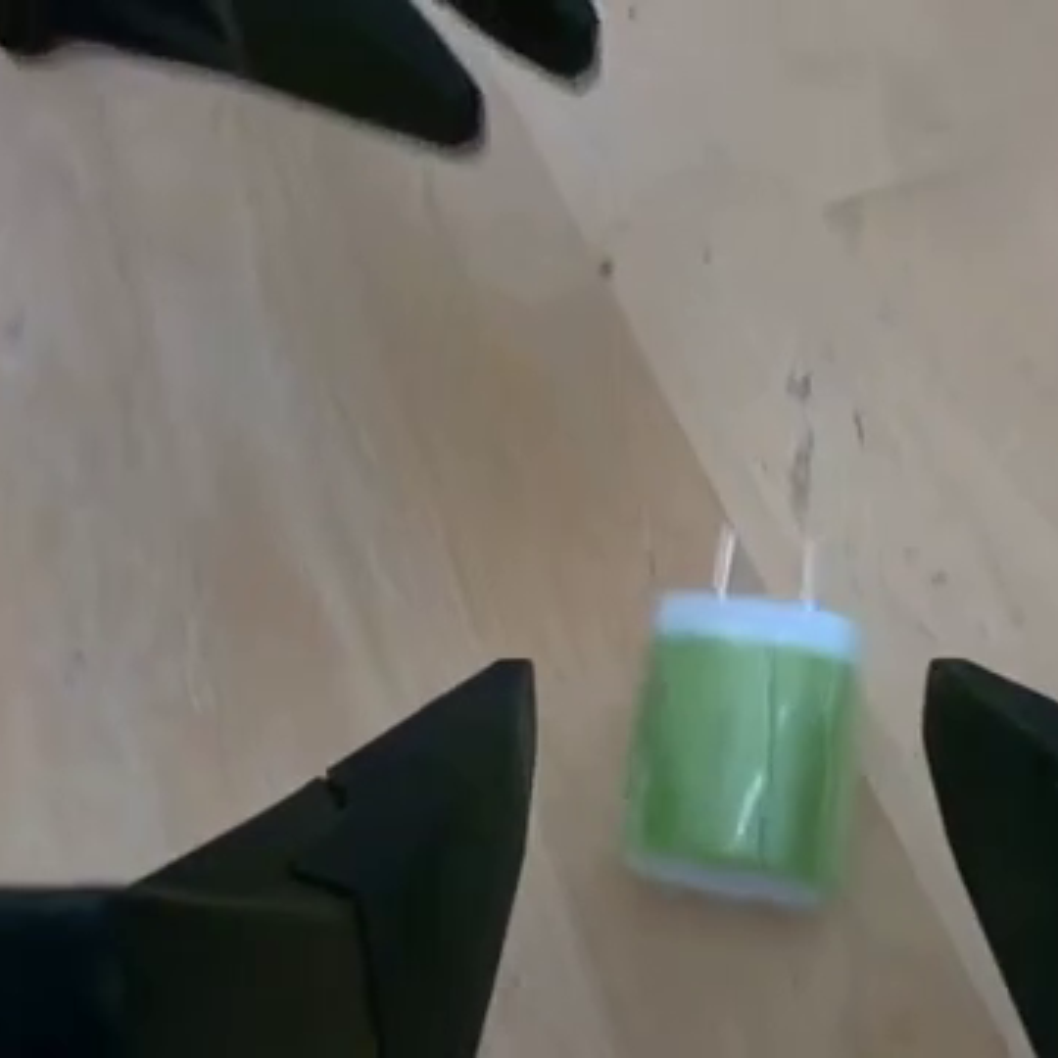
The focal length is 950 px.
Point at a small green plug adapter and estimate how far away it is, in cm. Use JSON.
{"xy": [742, 745], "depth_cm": 11.3}
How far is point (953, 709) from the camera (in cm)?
9.7
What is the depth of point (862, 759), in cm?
14.3
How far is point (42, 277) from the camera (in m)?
0.223
